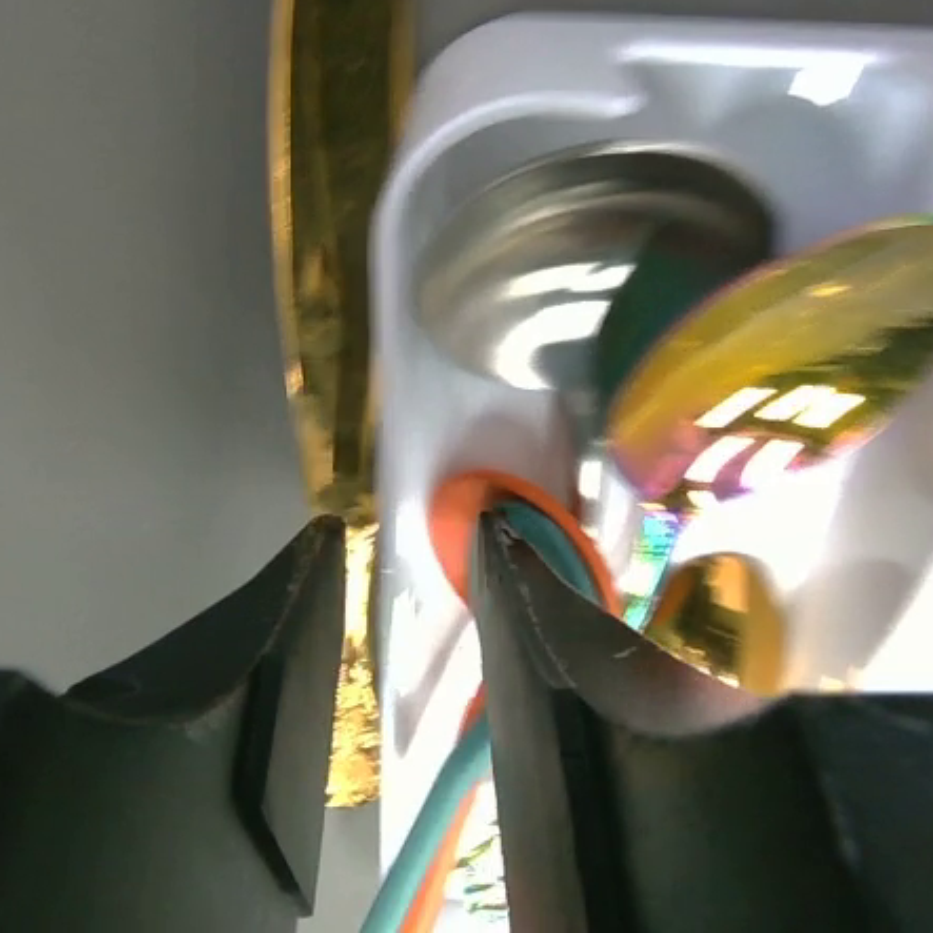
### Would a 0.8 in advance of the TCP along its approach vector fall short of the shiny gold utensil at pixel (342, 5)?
Yes

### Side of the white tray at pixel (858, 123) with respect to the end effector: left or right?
Confirmed: right.

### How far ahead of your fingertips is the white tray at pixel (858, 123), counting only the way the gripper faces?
Roughly 0.025 m ahead of the tips.

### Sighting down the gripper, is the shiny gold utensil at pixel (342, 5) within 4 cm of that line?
No

